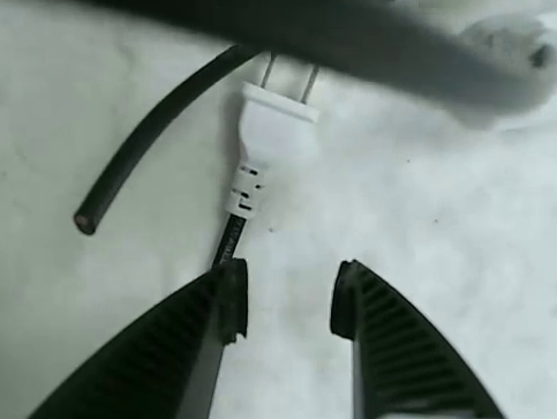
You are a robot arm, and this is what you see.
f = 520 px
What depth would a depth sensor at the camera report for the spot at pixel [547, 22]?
0.145 metres

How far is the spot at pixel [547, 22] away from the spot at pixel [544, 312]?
0.085 metres

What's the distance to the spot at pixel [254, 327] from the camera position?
0.167 metres

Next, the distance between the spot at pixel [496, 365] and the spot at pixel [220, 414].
0.090 metres

